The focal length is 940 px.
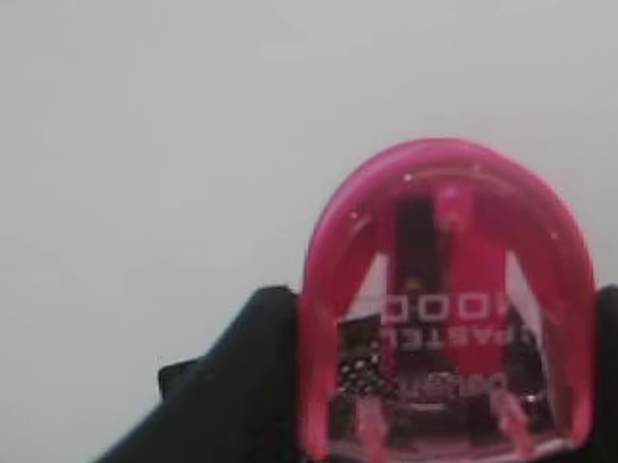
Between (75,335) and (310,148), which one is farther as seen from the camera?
(310,148)

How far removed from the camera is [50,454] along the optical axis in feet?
0.966

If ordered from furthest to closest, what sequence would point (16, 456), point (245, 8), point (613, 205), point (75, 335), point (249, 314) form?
point (245, 8) > point (613, 205) > point (75, 335) > point (16, 456) > point (249, 314)

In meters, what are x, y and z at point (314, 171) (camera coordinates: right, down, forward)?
(0.002, -0.024, 0.373)

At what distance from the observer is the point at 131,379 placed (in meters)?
0.311

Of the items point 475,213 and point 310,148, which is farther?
point 310,148

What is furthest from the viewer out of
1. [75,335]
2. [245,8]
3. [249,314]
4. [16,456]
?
[245,8]

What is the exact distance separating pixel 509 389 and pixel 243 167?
0.873 feet

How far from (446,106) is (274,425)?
1.027 feet

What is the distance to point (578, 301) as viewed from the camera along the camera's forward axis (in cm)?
11.4

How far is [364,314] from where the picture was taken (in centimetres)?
11.8

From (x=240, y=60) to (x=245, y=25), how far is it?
0.028m

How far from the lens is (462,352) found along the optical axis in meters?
0.117

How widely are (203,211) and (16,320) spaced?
72 millimetres

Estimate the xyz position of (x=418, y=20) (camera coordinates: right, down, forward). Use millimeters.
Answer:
(52, -102, 445)

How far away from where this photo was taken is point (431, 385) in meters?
0.119

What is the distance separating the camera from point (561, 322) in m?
0.115

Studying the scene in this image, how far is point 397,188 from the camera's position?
0.375 feet

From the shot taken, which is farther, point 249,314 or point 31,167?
point 31,167

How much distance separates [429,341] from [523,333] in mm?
12

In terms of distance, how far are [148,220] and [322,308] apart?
0.810 feet

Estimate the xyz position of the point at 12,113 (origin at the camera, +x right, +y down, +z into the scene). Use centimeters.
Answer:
(-12.0, -4.9, 40.2)

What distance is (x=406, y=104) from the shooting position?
15.77 inches
